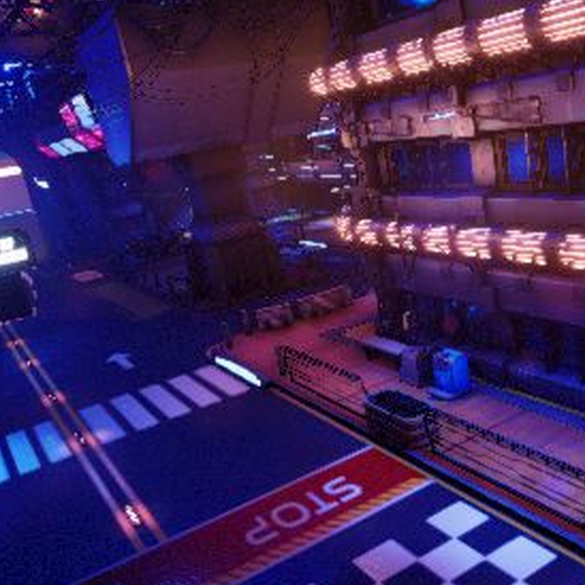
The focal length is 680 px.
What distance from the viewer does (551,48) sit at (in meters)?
13.7

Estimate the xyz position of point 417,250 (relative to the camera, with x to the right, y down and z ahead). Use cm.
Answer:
(375, -117, 1976)

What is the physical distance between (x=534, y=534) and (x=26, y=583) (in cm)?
1054

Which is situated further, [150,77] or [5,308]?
[150,77]

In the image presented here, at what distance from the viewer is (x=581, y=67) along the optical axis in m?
13.8

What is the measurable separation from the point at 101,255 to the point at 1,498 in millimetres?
42362

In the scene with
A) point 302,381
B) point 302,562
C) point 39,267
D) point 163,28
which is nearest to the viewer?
point 302,562

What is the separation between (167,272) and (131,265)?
229 cm

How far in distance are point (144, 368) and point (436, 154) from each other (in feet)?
49.2

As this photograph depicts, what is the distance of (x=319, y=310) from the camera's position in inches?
1170

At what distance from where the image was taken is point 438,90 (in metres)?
18.2

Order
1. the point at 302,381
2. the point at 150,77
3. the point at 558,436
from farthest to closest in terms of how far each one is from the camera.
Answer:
the point at 150,77 → the point at 302,381 → the point at 558,436

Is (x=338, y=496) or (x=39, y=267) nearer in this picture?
(x=338, y=496)

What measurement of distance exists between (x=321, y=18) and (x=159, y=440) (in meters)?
22.8

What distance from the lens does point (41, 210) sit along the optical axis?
62.7m

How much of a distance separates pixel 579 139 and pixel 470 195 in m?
3.47

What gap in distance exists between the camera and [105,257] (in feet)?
198

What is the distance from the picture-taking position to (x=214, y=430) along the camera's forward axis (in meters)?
20.6

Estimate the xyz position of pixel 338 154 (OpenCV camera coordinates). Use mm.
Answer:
(4105, -10913, 56095)

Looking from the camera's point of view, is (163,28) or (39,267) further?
(39,267)

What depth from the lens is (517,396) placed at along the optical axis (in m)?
17.8

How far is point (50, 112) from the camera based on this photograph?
4968 cm

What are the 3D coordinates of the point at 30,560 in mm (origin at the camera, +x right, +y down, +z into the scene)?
(-5635, 5989, 15815)
